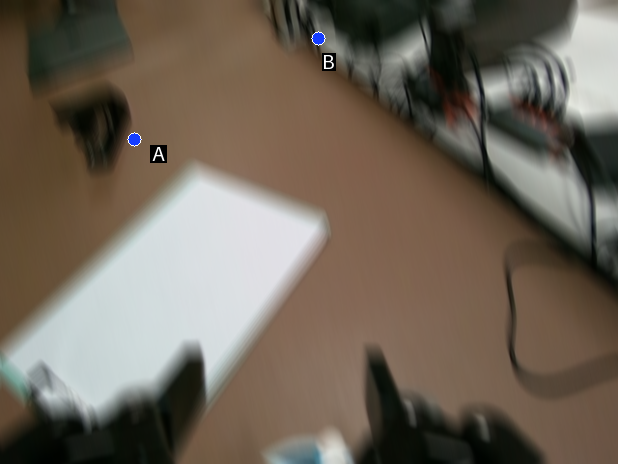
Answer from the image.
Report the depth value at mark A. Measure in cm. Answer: roughly 58 centimeters
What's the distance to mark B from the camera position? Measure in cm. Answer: roughly 70 centimeters
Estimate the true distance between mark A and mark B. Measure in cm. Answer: roughly 38 centimeters
